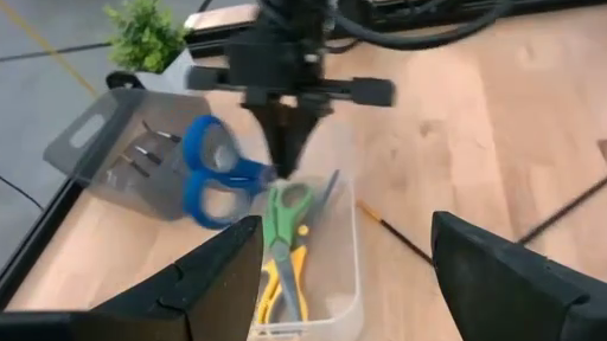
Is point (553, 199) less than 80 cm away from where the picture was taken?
yep
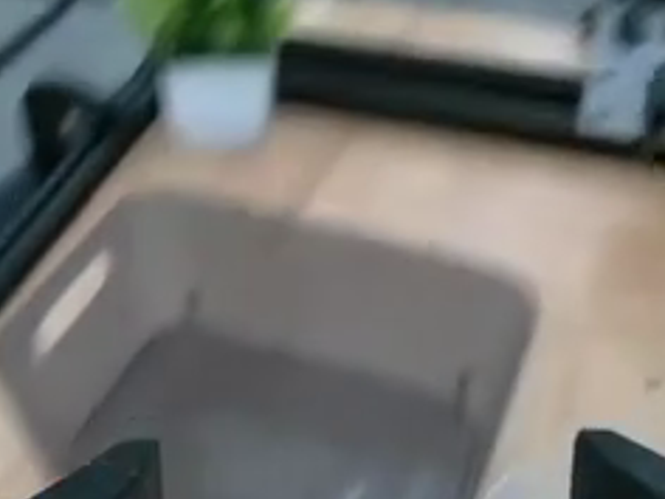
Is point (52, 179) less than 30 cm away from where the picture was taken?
nope
